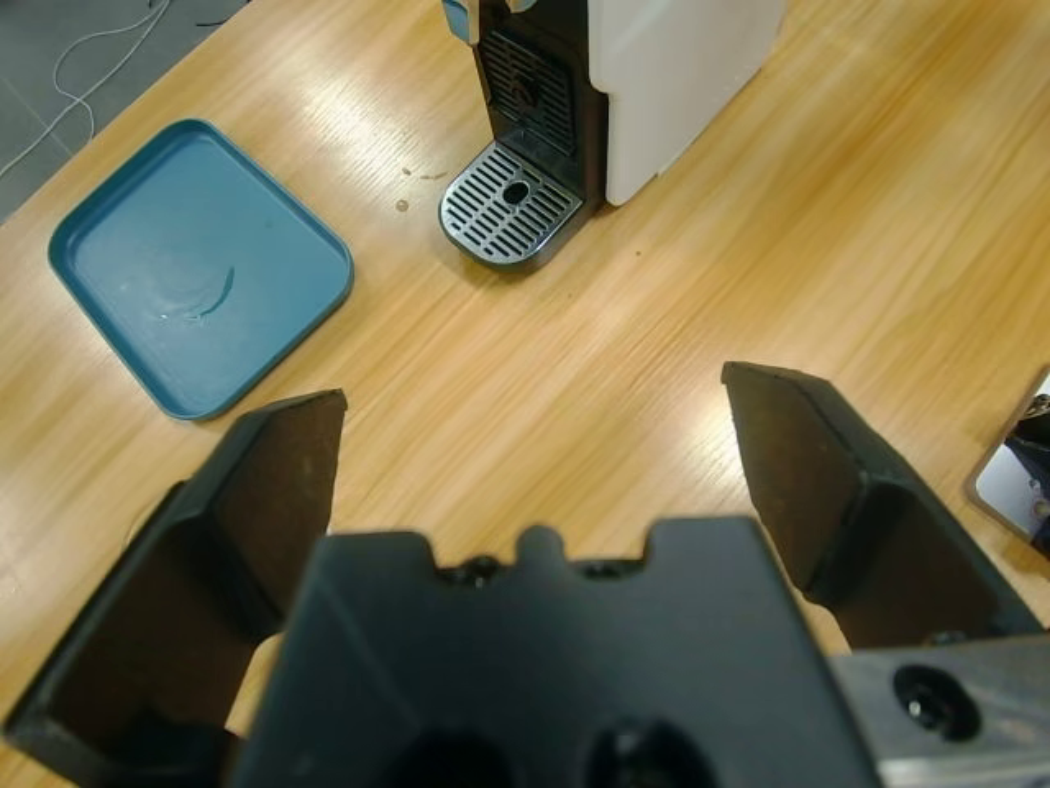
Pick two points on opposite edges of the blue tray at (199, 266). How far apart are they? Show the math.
Real span ≈ 17.3 cm
Edges: (112, 345), (281, 187)
Apparent span = √((281 − 112)² + (345 − 187)²) = 231 px
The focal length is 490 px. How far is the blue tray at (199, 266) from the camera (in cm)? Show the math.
Distance = focal length × real span ÷ apparent span = 490 × 17.3 ÷ 231 = 36.7 cm
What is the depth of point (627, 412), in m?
0.312
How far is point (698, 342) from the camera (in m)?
0.318
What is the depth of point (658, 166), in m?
0.340
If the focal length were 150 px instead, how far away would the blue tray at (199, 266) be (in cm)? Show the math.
Distance = focal length × real span ÷ apparent span = 150 × 17.3 ÷ 231 = 11.2 cm
